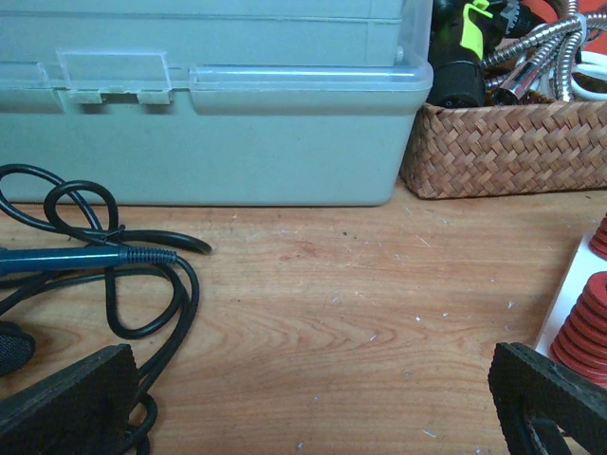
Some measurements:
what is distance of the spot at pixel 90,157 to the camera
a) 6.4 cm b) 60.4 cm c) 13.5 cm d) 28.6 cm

d

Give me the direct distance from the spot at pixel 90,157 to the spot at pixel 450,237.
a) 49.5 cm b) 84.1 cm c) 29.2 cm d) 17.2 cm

c

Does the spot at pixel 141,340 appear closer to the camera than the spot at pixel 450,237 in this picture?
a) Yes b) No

a

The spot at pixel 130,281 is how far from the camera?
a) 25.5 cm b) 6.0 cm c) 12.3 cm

a

